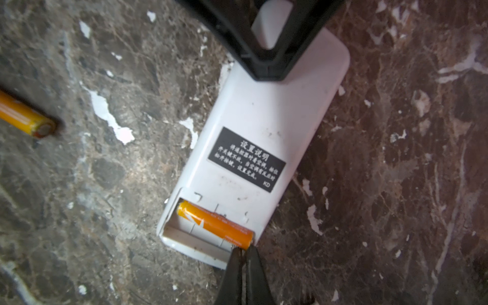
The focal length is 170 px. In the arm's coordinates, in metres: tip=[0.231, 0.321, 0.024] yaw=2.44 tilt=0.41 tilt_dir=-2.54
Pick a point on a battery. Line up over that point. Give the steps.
Battery: at (209, 220)
Going straight down, the gripper lands at: (237, 240)
Gap right in the image: about -0.016 m
Gap up in the image: about 0.021 m
Image right, in the arm's axes = (cos(yaw), sin(yaw)) = (cos(2.44), sin(2.44)) = (-0.764, 0.645)
Image up, in the arm's axes = (-sin(yaw), cos(yaw)) = (-0.645, -0.764)
Move = gap right * image right + gap up * image up = -0.016 * (-0.764, 0.645) + 0.021 * (-0.645, -0.764) = (-0.001, -0.026) m
New position = tip + move = (0.231, 0.321) + (-0.001, -0.026) = (0.230, 0.295) m
Distance to move = sqrt((-0.001)^2 + (-0.026)^2) = 0.026 m
Lined up before the move (within 0.02 m)? 0.026 >= 0.02, so no
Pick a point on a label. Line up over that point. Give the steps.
Label: at (236, 154)
Going straight down, the gripper lands at: (237, 240)
Gap right in the image: about -0.003 m
Gap up in the image: about 0.053 m
Image right, in the arm's axes = (cos(yaw), sin(yaw)) = (cos(2.44), sin(2.44)) = (-0.764, 0.645)
Image up, in the arm's axes = (-sin(yaw), cos(yaw)) = (-0.645, -0.764)
Move = gap right * image right + gap up * image up = -0.003 * (-0.764, 0.645) + 0.053 * (-0.645, -0.764) = (-0.032, -0.042) m
New position = tip + move = (0.231, 0.321) + (-0.032, -0.042) = (0.199, 0.279) m
Distance to move = sqrt((-0.032)^2 + (-0.042)^2) = 0.053 m
Lined up before the move (within 0.02 m)? 0.053 >= 0.02, so no
